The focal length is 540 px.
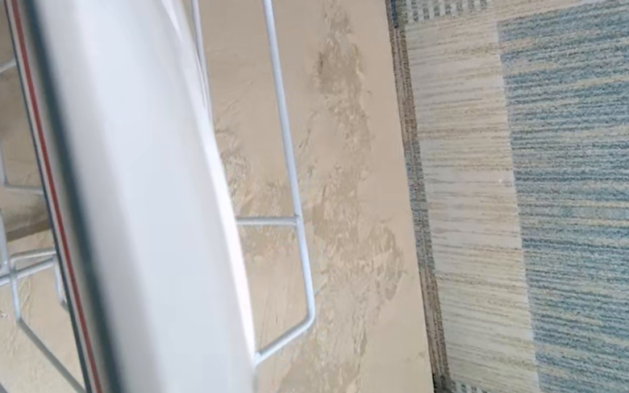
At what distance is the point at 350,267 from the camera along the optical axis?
560 mm

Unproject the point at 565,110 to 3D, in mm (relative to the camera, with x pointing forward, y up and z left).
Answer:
(597, 89, -258)

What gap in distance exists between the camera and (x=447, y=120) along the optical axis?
0.68 metres

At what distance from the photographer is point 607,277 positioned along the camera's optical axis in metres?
0.62

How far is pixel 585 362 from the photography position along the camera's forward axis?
0.65 meters

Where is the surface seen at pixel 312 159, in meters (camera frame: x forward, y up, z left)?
(0.509, 0.035, 0.006)

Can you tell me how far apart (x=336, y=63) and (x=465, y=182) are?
0.787 feet

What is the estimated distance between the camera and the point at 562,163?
0.61 m

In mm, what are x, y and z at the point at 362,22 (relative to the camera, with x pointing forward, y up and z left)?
(576, 178, -48)

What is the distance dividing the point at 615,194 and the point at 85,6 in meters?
0.63

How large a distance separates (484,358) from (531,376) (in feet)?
0.18

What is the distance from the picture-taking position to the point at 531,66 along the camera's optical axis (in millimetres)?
605

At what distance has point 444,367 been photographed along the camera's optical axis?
768 mm

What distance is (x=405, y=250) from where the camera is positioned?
65.0 cm

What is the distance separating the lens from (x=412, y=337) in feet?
2.19
